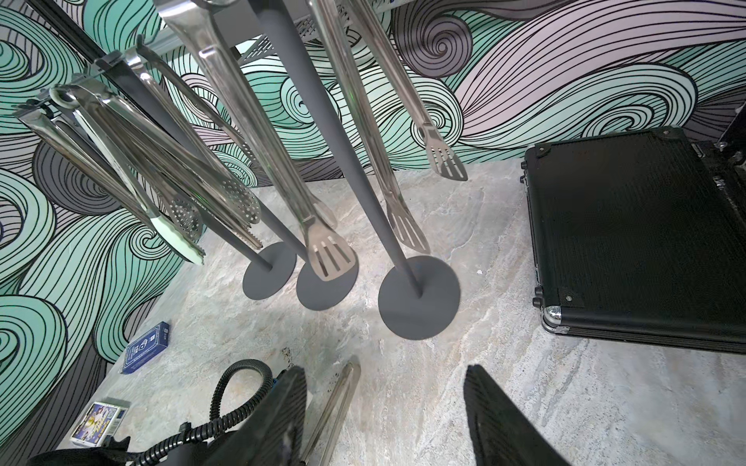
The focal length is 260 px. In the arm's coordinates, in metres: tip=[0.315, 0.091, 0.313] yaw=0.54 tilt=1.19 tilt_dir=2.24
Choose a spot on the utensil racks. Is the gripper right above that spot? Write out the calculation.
Utensil racks: pixel (336, 141)
Where the gripper would land: (460, 443)
Error right in the picture ≈ -0.042 m
Error up in the picture ≈ 0.172 m
Picture right, in the arm's axes = (cos(yaw), sin(yaw)) = (cos(0.54), sin(0.54)) = (0.858, 0.514)
Picture up, in the arm's axes = (-sin(yaw), cos(yaw)) = (-0.514, 0.858)
Move = error right × picture right + error up × picture up = -0.042 × (0.858, 0.514) + 0.172 × (-0.514, 0.858) = (-0.124, 0.126) m
New position = tip + move = (0.315, 0.091) + (-0.124, 0.126) = (0.191, 0.217) m
Distance to move = √((-0.124)² + 0.126²) = 0.177 m
Lined up (within 0.02 m)? 0.177 ≥ 0.02, so no
